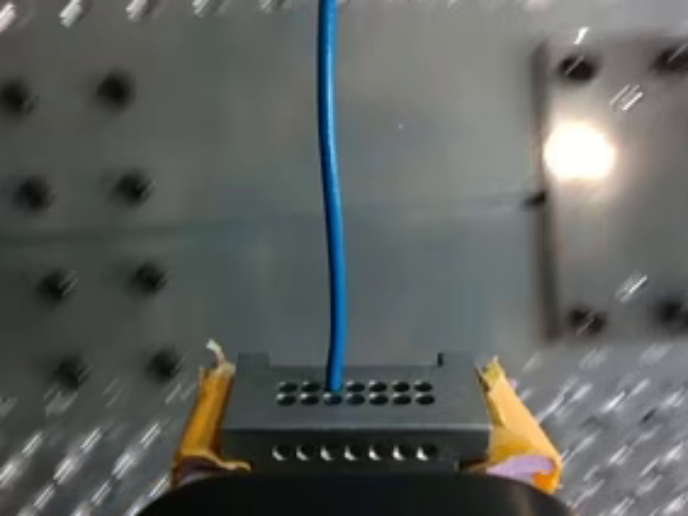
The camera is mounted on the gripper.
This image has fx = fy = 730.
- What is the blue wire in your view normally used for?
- Carrying electricity or signals
- What is the true 3D distance from the surface at [241, 268] to the black connector at pixel [361, 436]? [m]
- 0.13 meters.
- If you stretched a string from the surface at [572, 101] straight to the surface at [567, 332], how long would it be? [m]
- 0.07 meters.
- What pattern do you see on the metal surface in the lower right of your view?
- Raised diagonal tread marks
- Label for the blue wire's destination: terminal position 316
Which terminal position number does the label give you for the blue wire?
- The label gives terminal position 316.
- is the surface at [572, 101] nearer to camera compared to the black connector at pixel [361, 436]
- No.
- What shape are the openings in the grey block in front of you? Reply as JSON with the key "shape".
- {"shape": "round"}
